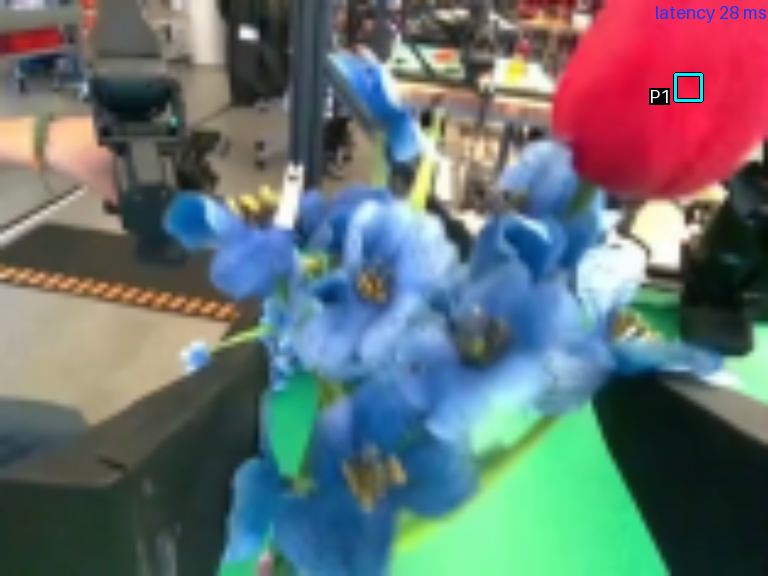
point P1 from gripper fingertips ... 69 millimetres
